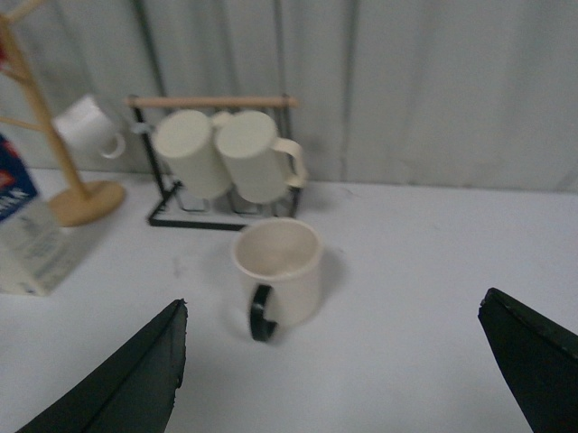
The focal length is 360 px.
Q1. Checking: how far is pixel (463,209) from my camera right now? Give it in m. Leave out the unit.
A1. 0.555

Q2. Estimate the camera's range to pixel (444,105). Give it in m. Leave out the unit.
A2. 0.503

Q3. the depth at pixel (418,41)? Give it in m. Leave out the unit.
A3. 0.450

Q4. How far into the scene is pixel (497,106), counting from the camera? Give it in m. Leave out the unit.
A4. 0.492

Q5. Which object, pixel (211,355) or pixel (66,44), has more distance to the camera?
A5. pixel (66,44)

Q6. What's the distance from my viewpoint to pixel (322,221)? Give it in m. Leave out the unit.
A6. 0.547

